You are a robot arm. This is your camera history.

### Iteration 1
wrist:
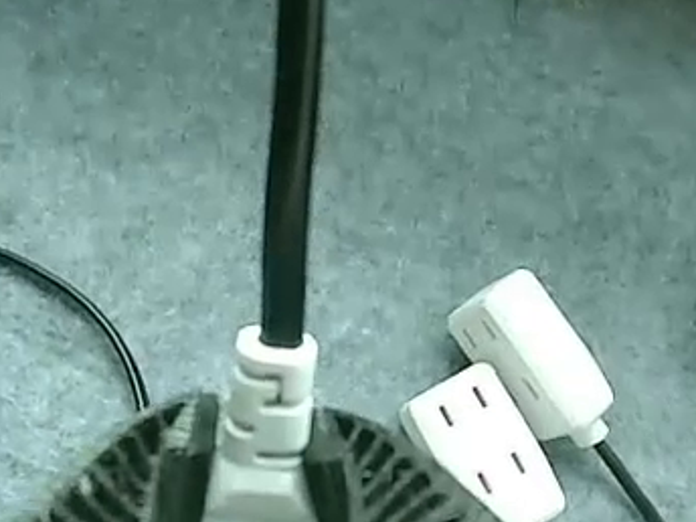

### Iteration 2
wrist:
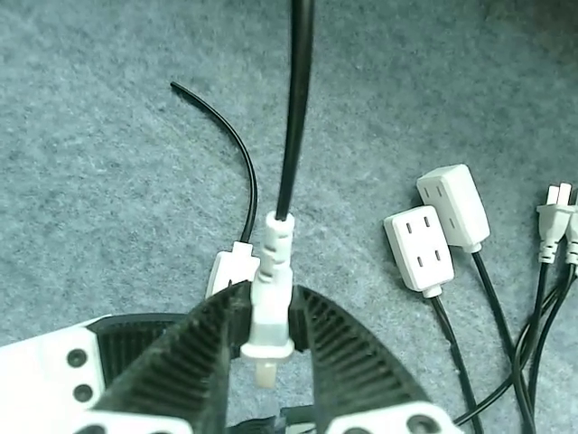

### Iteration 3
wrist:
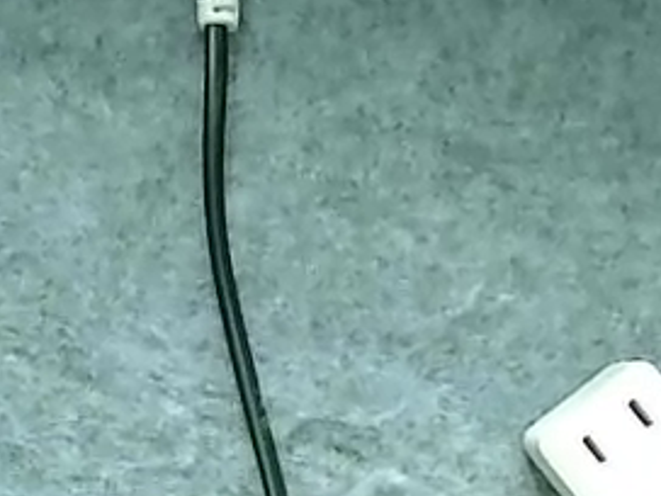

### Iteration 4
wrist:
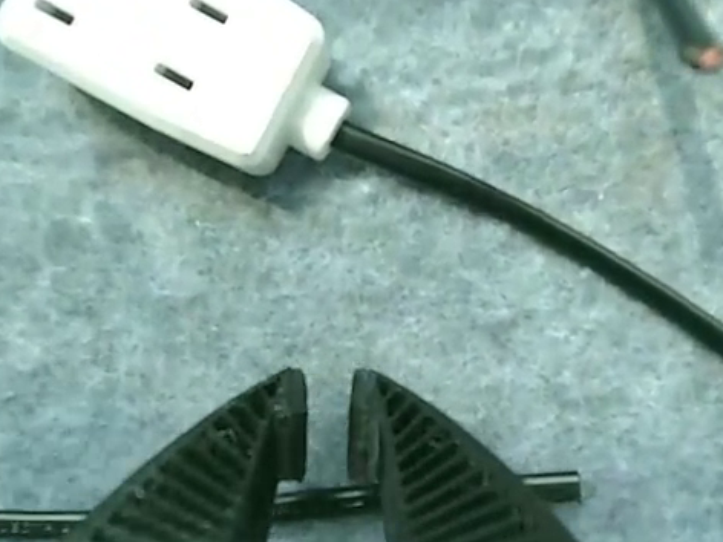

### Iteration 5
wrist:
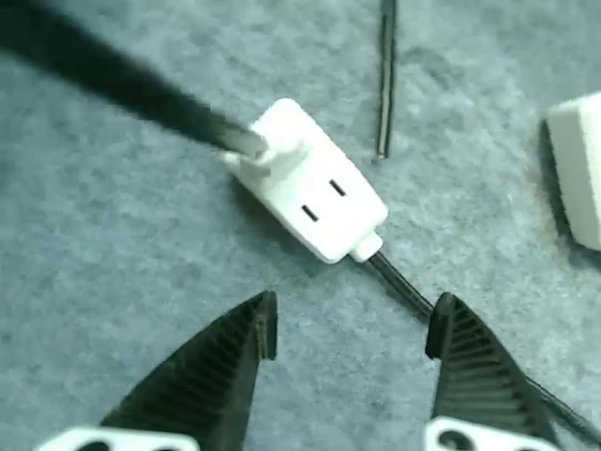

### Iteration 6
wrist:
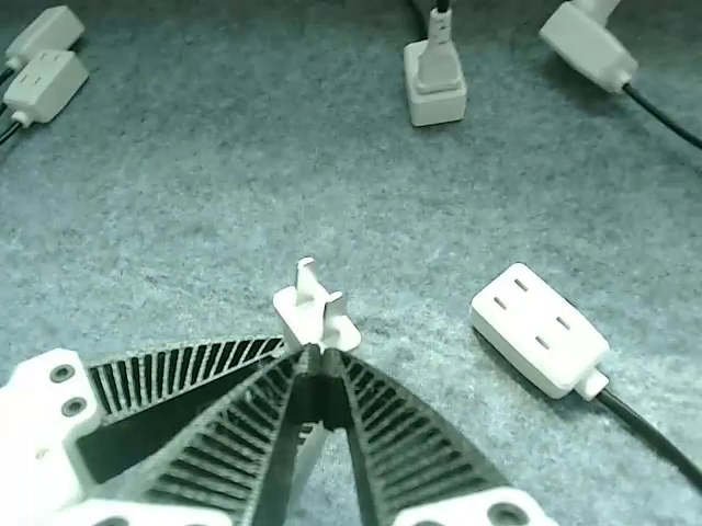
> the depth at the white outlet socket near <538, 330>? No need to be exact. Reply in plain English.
Roughly 192 mm from the viewpoint.
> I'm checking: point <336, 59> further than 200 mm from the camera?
Yes.
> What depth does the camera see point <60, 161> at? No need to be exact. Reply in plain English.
The camera is 309 mm from point <60, 161>.
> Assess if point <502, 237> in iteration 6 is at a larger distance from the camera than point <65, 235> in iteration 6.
No.
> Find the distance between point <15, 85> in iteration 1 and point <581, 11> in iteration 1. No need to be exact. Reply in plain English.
Estimated: 218 mm.
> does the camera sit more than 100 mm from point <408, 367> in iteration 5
Yes.
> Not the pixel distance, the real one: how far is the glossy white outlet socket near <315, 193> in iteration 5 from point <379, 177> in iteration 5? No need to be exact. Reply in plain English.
My estimate is 34 mm.
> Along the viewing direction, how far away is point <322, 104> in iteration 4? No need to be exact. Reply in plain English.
That's 118 mm.
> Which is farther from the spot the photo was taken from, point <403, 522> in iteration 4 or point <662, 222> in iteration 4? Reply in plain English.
Point <662, 222> in iteration 4.
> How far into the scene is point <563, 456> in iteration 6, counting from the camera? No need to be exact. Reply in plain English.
Estimated at 187 mm.
